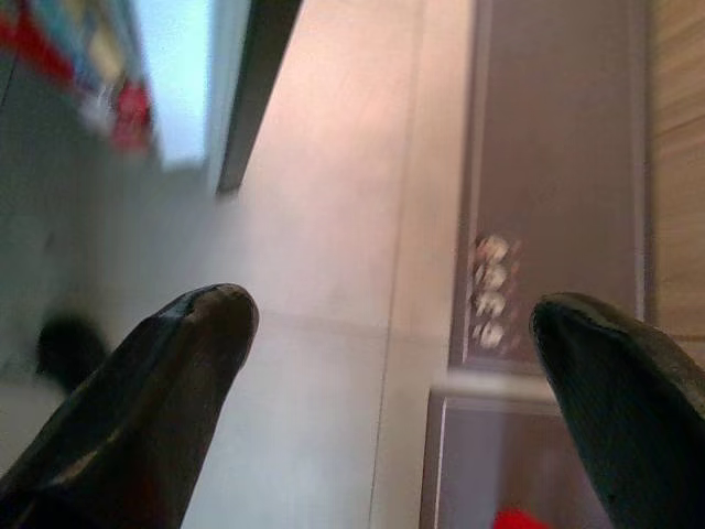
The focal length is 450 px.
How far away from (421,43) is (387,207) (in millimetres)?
319

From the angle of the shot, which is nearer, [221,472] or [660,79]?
[221,472]

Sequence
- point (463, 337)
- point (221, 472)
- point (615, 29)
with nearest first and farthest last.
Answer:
1. point (221, 472)
2. point (463, 337)
3. point (615, 29)

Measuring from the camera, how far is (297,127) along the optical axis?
700mm

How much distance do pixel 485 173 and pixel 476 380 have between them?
1.209 ft

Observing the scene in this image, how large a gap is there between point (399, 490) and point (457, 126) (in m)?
0.629

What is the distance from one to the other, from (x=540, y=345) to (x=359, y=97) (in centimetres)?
71.1

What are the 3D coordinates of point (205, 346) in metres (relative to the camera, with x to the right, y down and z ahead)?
(-0.025, 0.015, 0.077)

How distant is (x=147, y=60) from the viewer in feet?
1.107

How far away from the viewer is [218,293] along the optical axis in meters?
0.088

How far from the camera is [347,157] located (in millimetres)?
726

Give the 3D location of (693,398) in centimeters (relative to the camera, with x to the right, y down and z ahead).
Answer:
(4.7, 1.9, 6.2)

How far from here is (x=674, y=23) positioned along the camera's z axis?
888 millimetres

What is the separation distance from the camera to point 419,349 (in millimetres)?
734

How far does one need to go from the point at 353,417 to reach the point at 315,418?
6.0cm

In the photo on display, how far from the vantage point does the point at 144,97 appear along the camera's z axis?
39.8cm

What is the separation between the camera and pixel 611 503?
7.5 centimetres

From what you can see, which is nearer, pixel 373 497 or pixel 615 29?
pixel 373 497

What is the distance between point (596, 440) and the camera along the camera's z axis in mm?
80

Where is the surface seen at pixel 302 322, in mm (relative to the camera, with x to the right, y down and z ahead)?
(-75, 93, 673)

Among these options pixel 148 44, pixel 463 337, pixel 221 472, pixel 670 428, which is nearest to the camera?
pixel 670 428

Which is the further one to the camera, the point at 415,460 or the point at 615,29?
the point at 615,29

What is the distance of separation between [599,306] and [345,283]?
623 millimetres
